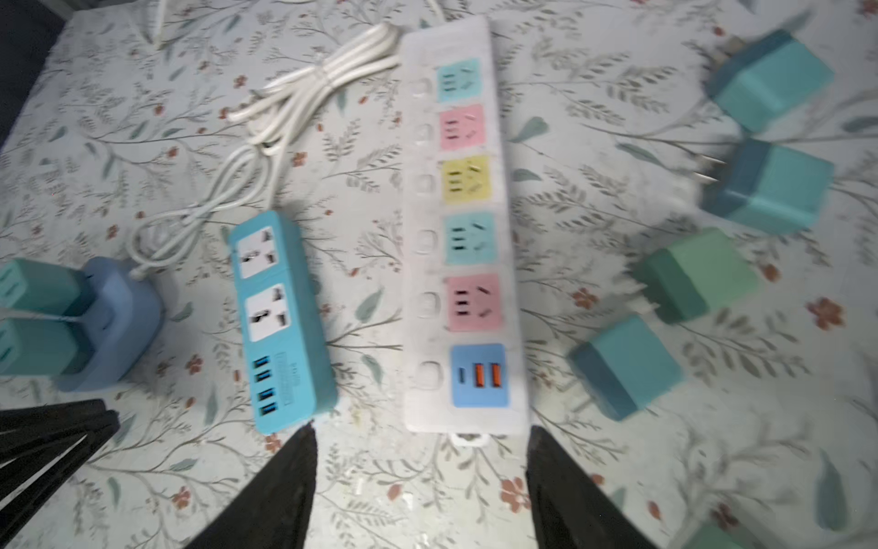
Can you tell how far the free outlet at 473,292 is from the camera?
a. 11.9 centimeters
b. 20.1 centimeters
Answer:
b
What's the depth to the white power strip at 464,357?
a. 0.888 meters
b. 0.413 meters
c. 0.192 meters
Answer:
c
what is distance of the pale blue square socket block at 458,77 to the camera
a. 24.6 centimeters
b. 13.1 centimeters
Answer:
a
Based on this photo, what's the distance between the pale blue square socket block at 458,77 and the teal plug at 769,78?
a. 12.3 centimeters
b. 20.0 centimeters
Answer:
b
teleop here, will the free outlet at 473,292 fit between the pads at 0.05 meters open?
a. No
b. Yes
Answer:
b
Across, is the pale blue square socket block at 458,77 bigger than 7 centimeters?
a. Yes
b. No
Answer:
b
